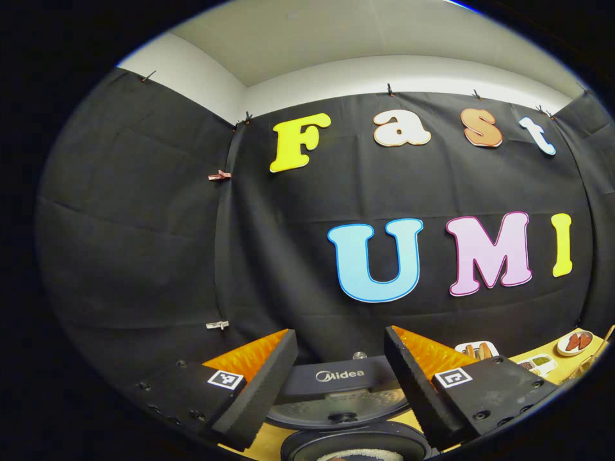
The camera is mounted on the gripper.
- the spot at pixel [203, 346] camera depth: 611mm
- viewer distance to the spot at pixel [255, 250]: 821mm
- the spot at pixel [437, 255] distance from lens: 559mm
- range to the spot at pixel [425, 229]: 594mm
